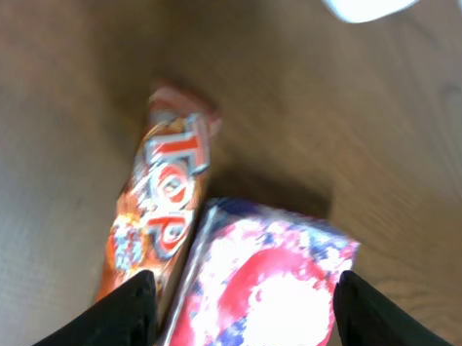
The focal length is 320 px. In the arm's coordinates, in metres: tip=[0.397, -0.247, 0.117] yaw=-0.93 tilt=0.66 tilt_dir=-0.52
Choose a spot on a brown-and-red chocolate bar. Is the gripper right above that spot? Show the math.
Brown-and-red chocolate bar: pixel (163, 189)
Spot straight below the gripper: (130, 199)
Gap right in the image ≈ 0.016 m
Gap up in the image ≈ 0.006 m
Image right, in the arm's axes = (cos(yaw), sin(yaw)) = (cos(-0.93), sin(-0.93)) = (0.598, -0.802)
Image up, in the arm's axes = (-sin(yaw), cos(yaw)) = (0.802, 0.598)
Move = gap right × image right + gap up × image up = 0.016 × (0.598, -0.802) + 0.006 × (0.802, 0.598) = (0.014, -0.009) m
Goal = tip + move = (0.397, -0.247) + (0.014, -0.009) = (0.411, -0.256) m
Length of the move = √(0.014² + (-0.009)²) = 0.017 m
Lined up (within 0.02 m)? 0.017 < 0.02, so yes
